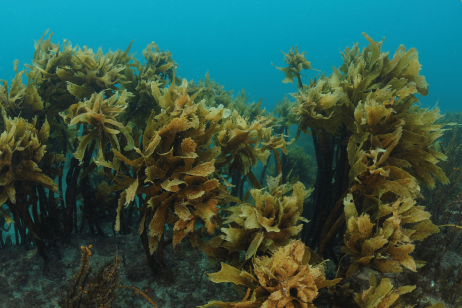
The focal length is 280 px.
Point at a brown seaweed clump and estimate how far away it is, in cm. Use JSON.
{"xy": [376, 142], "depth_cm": 98.4}
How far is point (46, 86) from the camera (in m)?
1.41
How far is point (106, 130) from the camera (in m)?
1.01
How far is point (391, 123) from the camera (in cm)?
102.4
